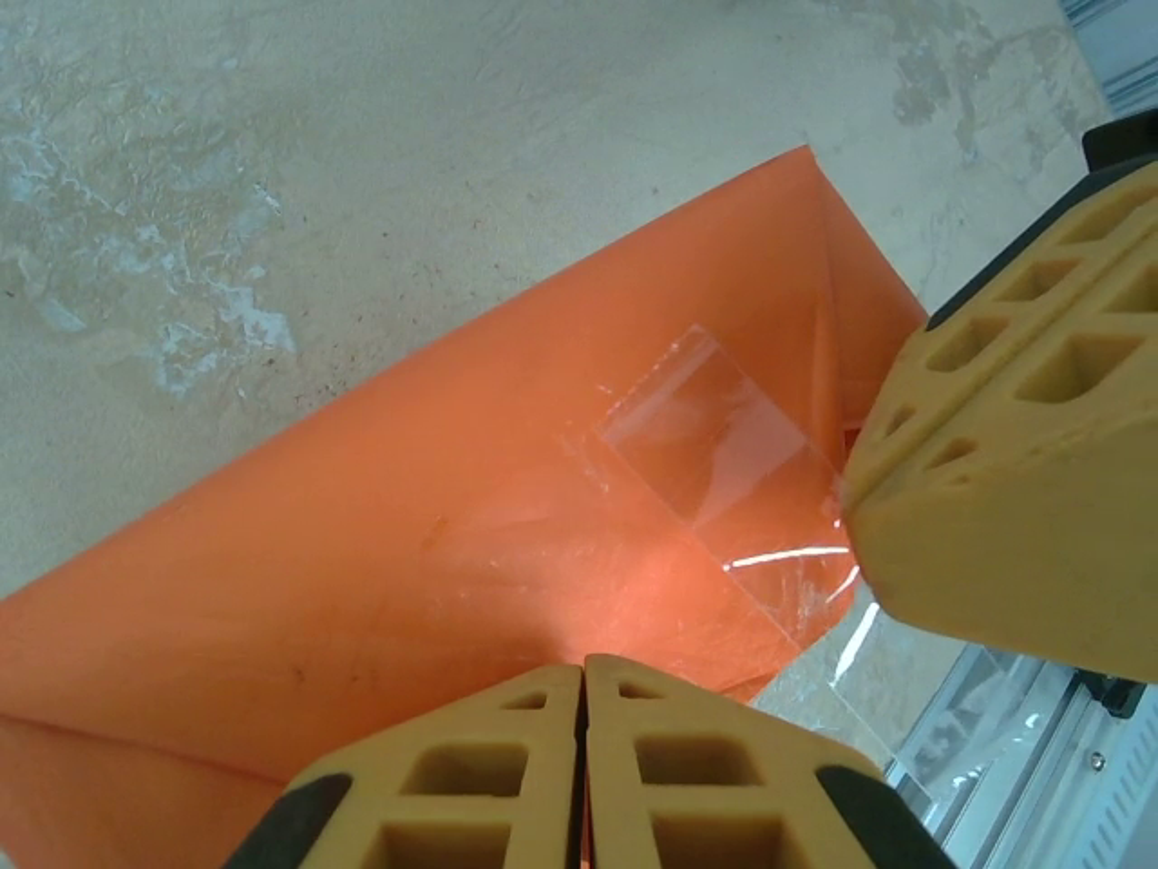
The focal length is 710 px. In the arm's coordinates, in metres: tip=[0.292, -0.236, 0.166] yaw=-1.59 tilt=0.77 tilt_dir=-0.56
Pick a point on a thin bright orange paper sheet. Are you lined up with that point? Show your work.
Thin bright orange paper sheet: at (597, 471)
Where the gripper would land if lowered straight down: (364, 613)
Gap right in the image ≈ 0.002 m
Gap up in the image ≈ 0.029 m
Image right, in the arm's axes = (cos(yaw), sin(yaw)) = (cos(-1.59), sin(-1.59)) = (-0.019, -1.000)
Image up, in the arm's axes = (-sin(yaw), cos(yaw)) = (1.000, -0.019)
Move = gap right × image right + gap up × image up = 0.002 × (-0.019, -1.000) + 0.029 × (1.000, -0.019) = (0.029, -0.003) m
New position = tip + move = (0.292, -0.236) + (0.029, -0.003) = (0.321, -0.239) m
Distance to move = √(0.029² + (-0.003)²) = 0.029 m
Lined up (within 0.02 m)? 0.029 ≥ 0.02, so no
